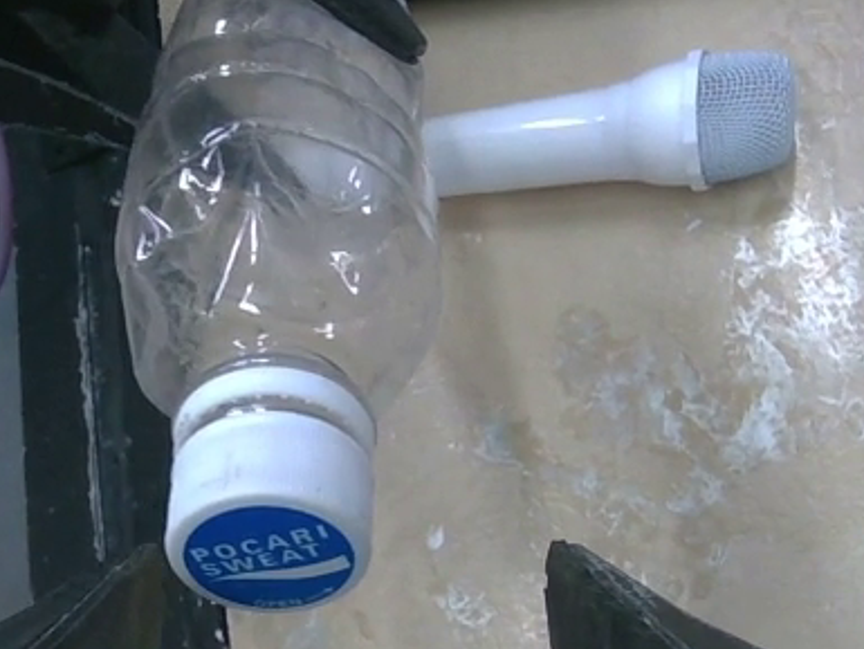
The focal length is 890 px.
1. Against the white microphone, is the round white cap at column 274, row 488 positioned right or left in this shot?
left
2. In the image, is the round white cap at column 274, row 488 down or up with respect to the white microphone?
down
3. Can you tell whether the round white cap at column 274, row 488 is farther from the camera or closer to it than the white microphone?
closer
